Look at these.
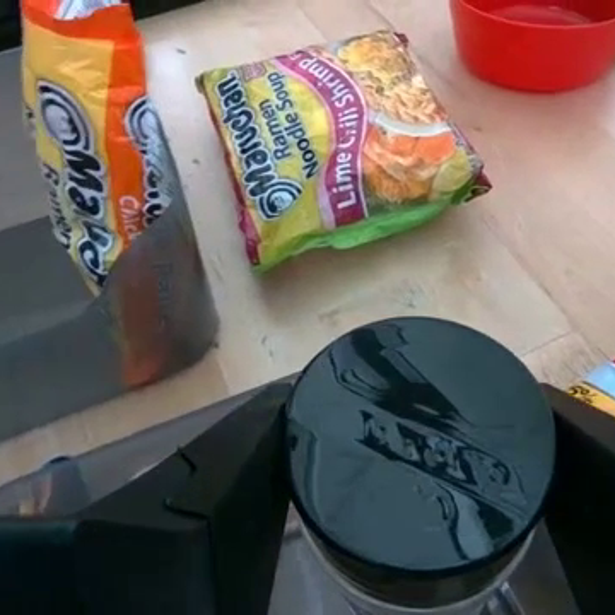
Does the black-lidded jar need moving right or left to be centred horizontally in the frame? left
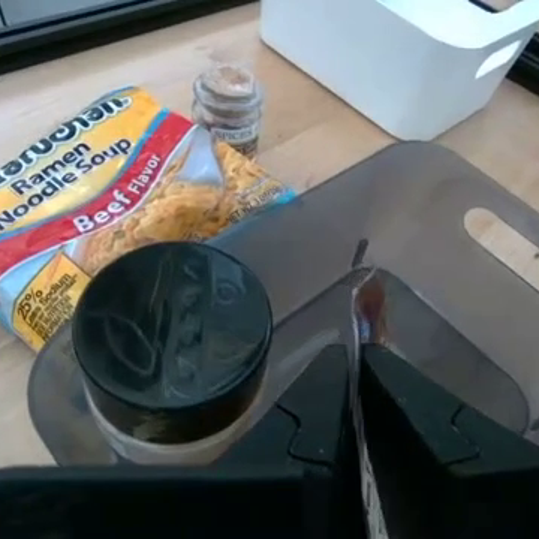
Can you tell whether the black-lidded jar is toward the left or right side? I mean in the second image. left
